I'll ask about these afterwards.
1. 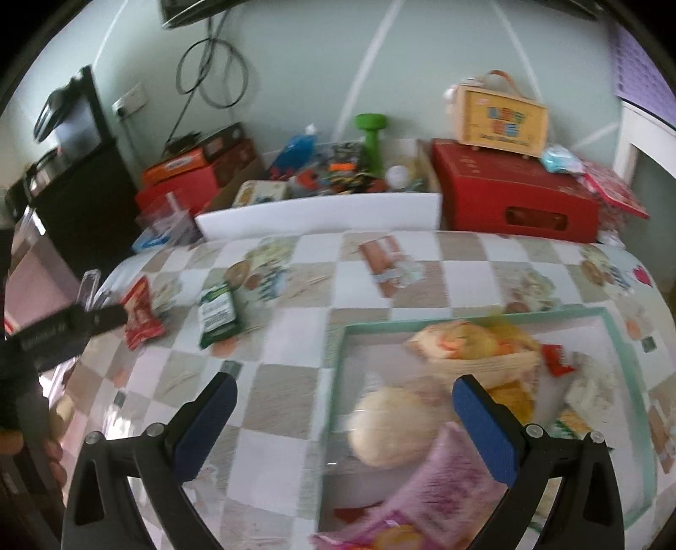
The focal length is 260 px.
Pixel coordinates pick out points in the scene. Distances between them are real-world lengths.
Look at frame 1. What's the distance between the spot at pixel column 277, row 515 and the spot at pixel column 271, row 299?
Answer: Around 0.221 m.
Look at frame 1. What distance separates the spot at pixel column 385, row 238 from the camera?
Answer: Around 0.326 m.
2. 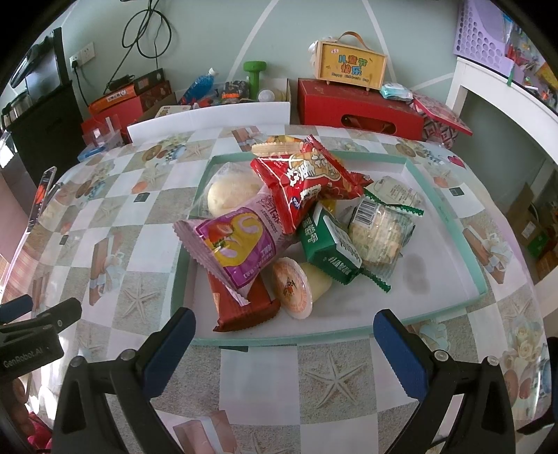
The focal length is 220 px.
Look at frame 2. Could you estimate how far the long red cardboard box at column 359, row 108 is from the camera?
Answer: Around 0.417 m.
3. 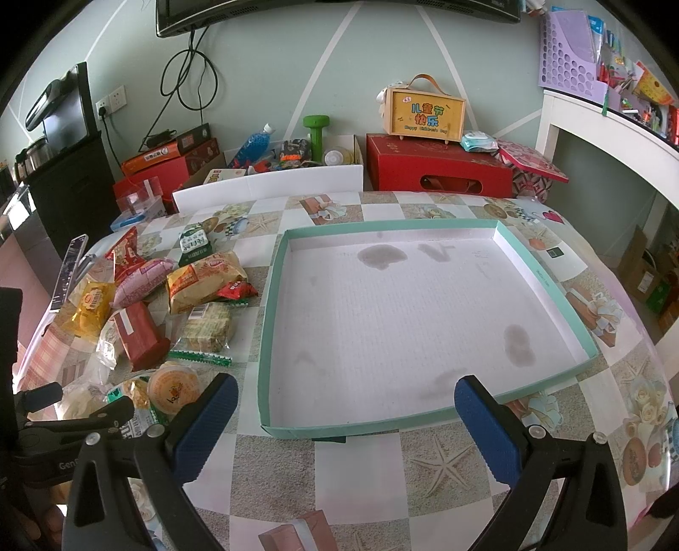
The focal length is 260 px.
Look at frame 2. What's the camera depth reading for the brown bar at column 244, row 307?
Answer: Around 0.148 m.
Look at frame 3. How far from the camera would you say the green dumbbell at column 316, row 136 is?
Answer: Around 0.609 m.
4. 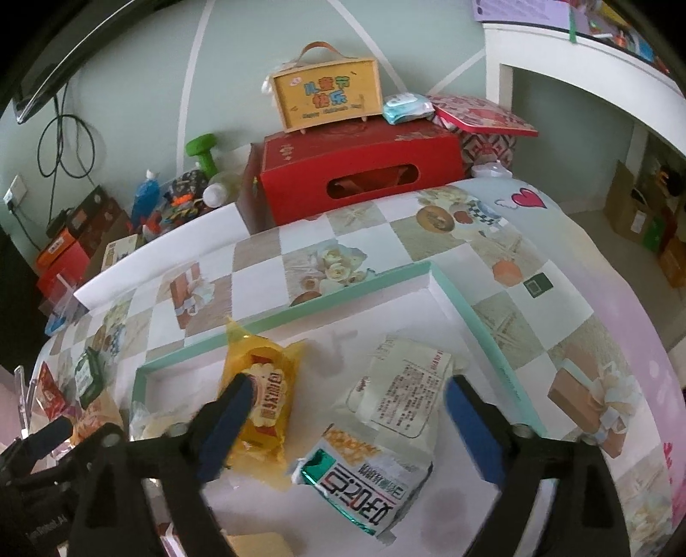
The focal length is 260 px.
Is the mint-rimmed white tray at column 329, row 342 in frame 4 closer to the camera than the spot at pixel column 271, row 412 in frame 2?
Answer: No.
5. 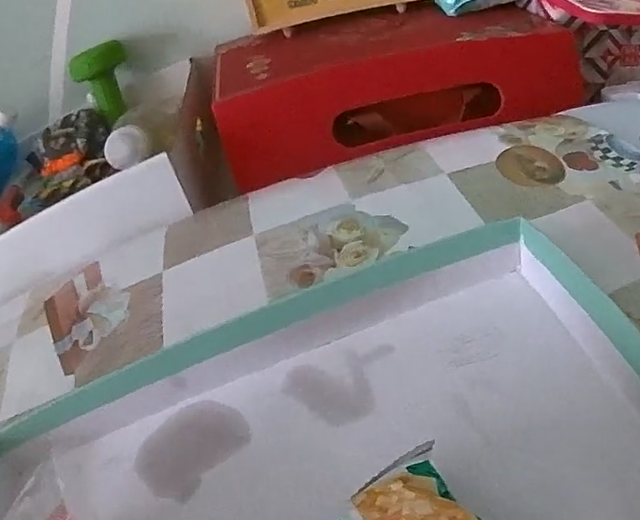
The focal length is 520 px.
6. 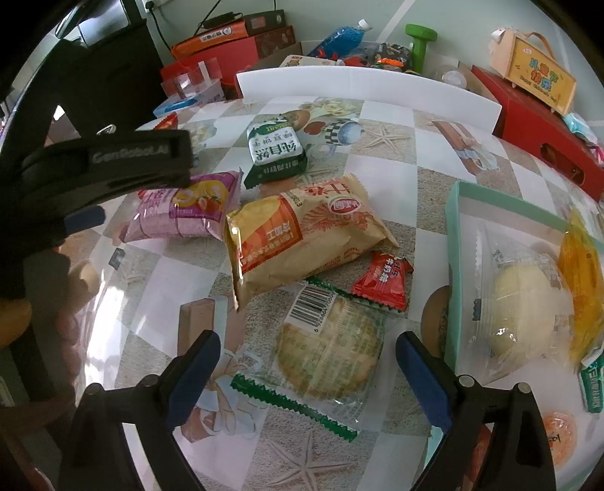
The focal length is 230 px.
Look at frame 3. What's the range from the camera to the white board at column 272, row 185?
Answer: Around 0.452 m.
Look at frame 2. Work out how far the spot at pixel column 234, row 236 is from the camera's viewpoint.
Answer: Around 0.131 m.
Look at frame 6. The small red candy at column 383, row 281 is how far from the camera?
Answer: Around 0.114 m.
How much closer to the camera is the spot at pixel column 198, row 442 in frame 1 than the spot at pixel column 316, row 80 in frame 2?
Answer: 0.462 m.
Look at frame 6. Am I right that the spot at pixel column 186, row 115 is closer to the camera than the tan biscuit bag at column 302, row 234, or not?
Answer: No.
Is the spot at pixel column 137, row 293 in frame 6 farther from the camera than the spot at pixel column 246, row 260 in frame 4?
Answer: No.
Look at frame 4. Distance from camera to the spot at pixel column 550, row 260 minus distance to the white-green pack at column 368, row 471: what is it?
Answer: Around 0.070 m.
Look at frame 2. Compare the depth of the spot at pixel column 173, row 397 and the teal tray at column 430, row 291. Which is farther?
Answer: The teal tray at column 430, row 291.
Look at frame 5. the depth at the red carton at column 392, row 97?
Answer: Around 0.427 m.
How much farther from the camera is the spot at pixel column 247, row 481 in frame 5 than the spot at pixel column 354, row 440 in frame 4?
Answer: 0.058 m.
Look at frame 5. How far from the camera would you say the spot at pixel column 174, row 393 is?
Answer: Around 0.229 m.
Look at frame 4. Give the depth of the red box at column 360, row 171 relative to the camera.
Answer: Around 0.368 m.
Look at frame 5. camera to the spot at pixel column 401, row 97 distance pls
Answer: Around 0.431 m.
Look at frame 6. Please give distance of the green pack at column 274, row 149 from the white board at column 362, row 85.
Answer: Around 0.202 m.
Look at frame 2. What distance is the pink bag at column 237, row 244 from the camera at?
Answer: Around 0.131 m.
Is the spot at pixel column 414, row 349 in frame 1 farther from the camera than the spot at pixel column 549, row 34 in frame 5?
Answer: No.
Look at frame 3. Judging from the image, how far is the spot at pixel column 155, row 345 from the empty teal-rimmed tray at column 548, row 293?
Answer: Around 0.416 m.
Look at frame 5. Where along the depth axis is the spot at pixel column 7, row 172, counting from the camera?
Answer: Around 0.578 m.
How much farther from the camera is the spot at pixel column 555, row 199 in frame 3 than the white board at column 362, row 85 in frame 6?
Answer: 0.464 m.
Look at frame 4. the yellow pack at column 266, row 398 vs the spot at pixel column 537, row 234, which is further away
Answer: The spot at pixel column 537, row 234.
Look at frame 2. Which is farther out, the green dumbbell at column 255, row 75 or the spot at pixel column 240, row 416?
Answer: The green dumbbell at column 255, row 75.
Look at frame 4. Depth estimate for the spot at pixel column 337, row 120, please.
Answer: Around 0.429 m.
